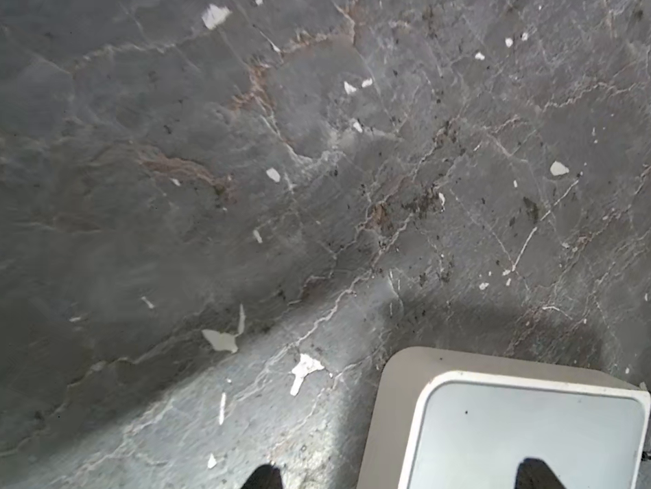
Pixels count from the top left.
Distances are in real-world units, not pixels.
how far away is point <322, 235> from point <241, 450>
From point <241, 450> to point <322, 235> it is 5.9 centimetres.
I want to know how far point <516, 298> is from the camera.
In camera coordinates, point <516, 298> has a depth of 15.7 centimetres.
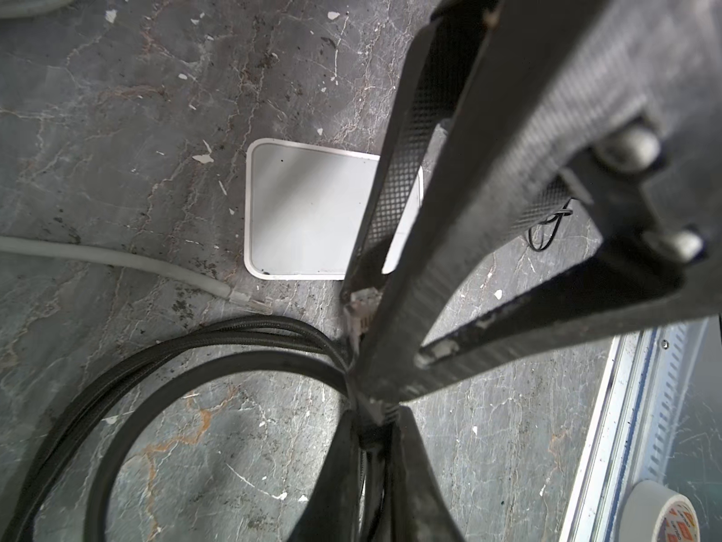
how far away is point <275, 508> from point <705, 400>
From point <705, 400> to point <275, 508> it is 49.9 centimetres.
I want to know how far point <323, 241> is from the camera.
In camera coordinates, point <323, 241> has a depth of 16.7 centimetres.
